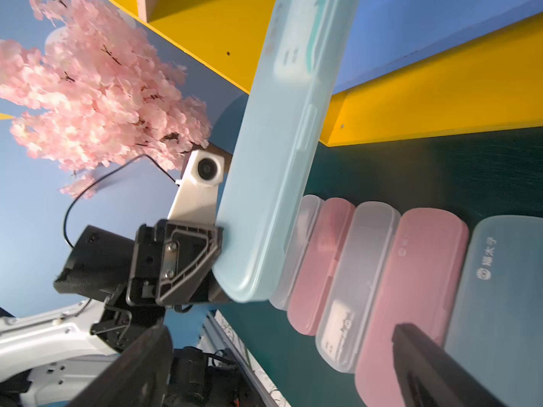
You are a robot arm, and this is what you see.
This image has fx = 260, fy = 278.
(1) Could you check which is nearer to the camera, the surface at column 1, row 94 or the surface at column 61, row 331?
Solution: The surface at column 61, row 331
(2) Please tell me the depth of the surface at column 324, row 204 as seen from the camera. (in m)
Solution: 0.478 meters
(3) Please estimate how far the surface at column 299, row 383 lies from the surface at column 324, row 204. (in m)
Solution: 0.272 meters
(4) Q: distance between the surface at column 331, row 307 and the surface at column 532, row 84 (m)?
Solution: 0.336 meters
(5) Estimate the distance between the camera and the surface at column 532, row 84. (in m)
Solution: 0.259 meters
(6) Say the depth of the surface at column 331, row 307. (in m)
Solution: 0.373 meters
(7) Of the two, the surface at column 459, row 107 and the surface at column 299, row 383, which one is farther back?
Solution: The surface at column 299, row 383
